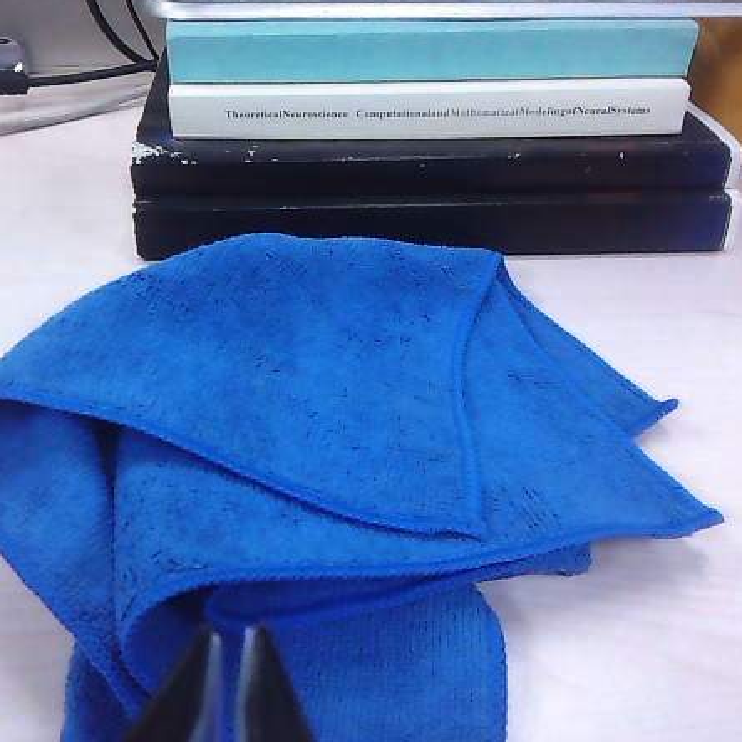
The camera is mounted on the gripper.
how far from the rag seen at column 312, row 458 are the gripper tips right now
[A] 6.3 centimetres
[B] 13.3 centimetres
[B] 13.3 centimetres

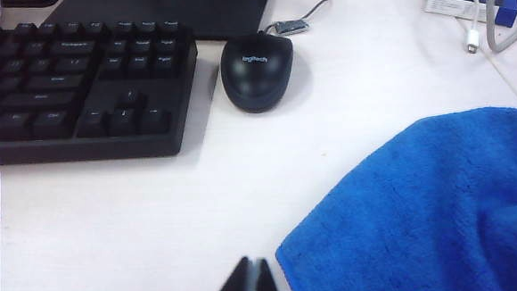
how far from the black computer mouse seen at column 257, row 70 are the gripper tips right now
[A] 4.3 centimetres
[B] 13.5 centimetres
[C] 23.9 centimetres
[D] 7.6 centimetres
[C] 23.9 centimetres

